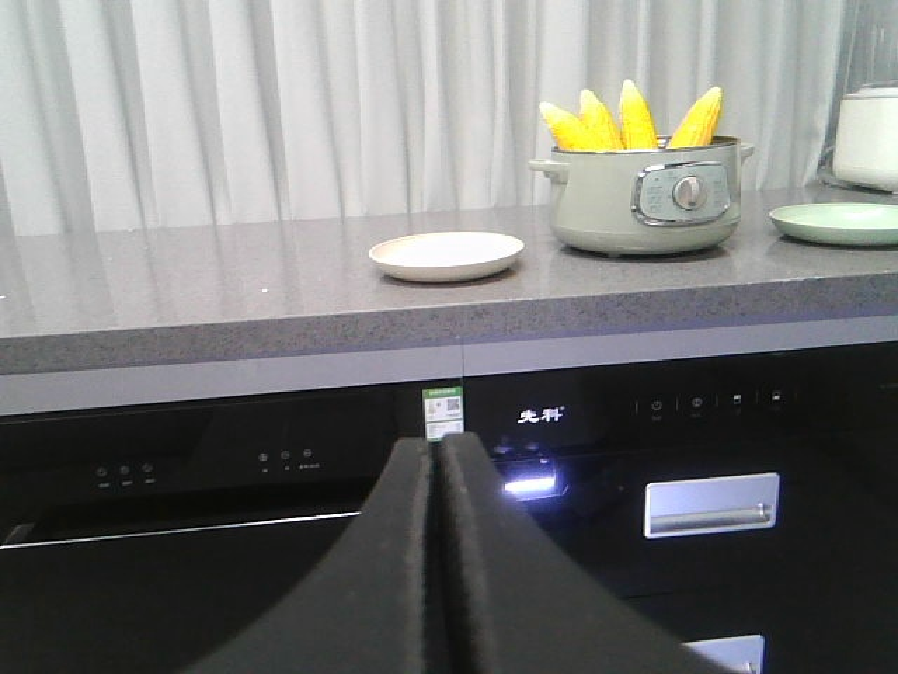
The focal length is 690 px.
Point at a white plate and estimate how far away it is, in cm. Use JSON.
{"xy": [423, 266], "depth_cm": 88.1}
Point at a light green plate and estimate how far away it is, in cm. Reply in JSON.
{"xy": [852, 230], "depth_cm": 84.4}
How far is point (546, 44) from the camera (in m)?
1.26
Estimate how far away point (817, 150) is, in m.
1.34
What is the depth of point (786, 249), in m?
0.88
